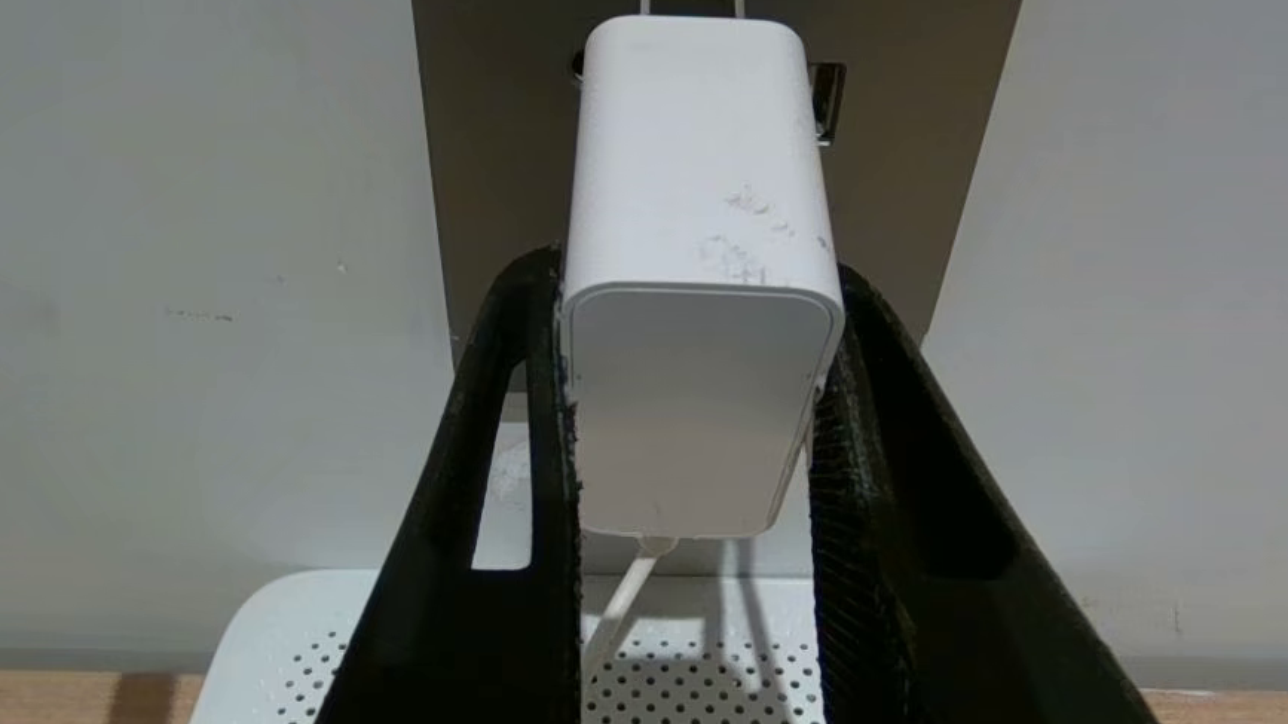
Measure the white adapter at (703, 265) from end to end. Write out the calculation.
True size: about 6.9 cm
Endpoints: (694, 537), (713, 18)
Apparent size = sqrt((713 - 694)^2 + (537 - 18)^2) = 519 px
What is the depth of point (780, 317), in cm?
10.2
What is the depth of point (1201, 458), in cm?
20.0
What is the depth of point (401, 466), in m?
0.21
